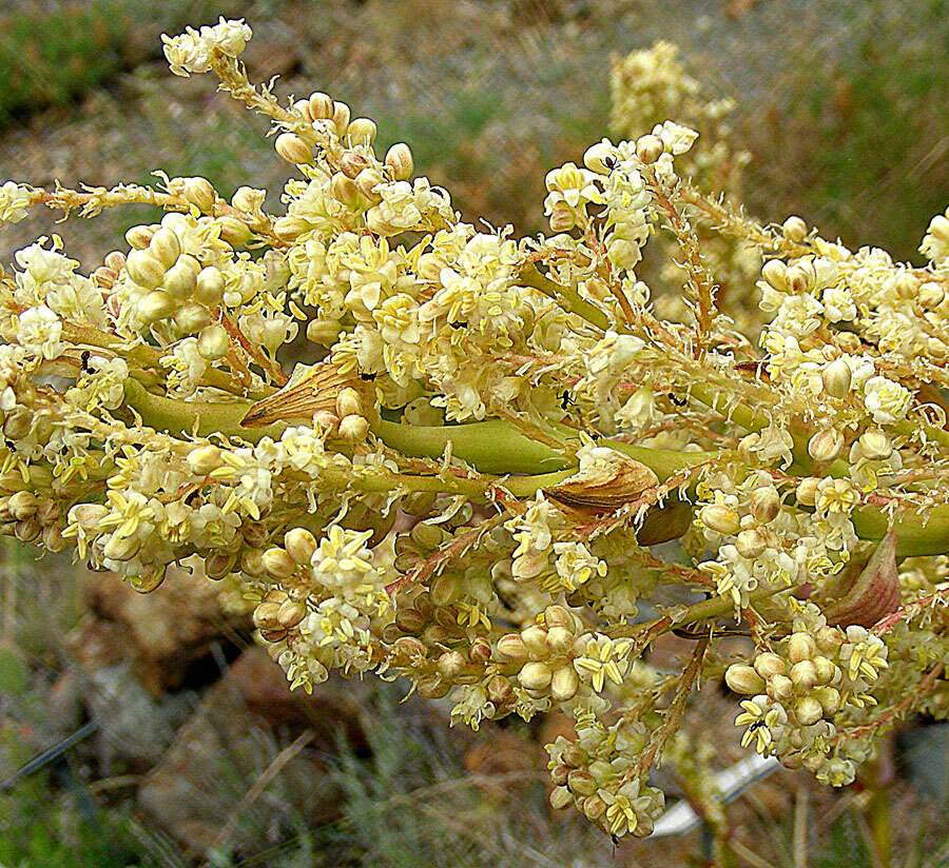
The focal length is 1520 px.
**Of the surface at (x=380, y=322) and the rock near (x=159, y=625), which lies nearer to the camera?**
Looking at the surface at (x=380, y=322) and the rock near (x=159, y=625), what sits nearer the lens is the surface at (x=380, y=322).

**Judge whether the surface at (x=563, y=282) lies more than 30 centimetres away from the camera.**
Yes

**How far is the surface at (x=561, y=327) away from the surface at (x=563, y=282)?**
The surface at (x=563, y=282) lies at a distance from the surface at (x=561, y=327) of about 1.9 centimetres.

**Guess how far the surface at (x=561, y=327) is from the lens.**
The surface at (x=561, y=327) lies at roughly 65.3 centimetres from the camera.

**Tell me how far into the scene the surface at (x=661, y=190) sits, measured from the camera.**
As far as I can tell, the surface at (x=661, y=190) is 65.1 centimetres from the camera.

